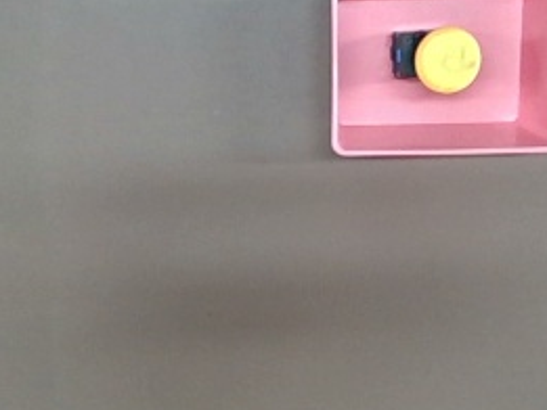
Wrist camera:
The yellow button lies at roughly 19 in from the camera.
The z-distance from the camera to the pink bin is 21 in.
